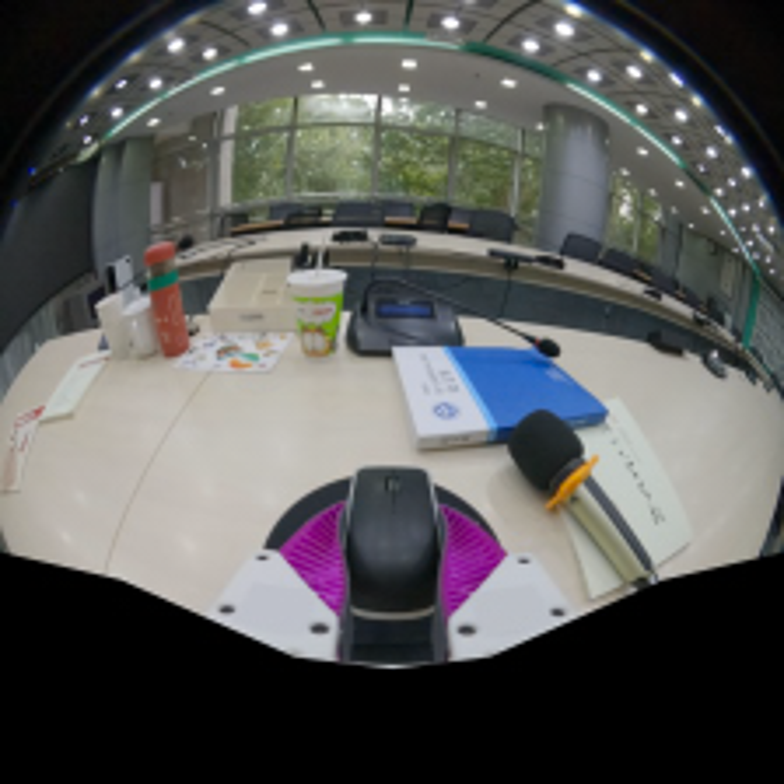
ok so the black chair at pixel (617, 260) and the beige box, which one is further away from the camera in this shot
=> the black chair
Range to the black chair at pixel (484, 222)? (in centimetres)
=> about 274.9 centimetres
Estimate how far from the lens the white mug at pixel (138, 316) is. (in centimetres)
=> about 41.7 centimetres
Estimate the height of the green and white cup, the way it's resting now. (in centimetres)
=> about 13.5 centimetres
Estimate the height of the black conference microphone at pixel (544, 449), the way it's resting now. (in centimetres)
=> about 7.3 centimetres
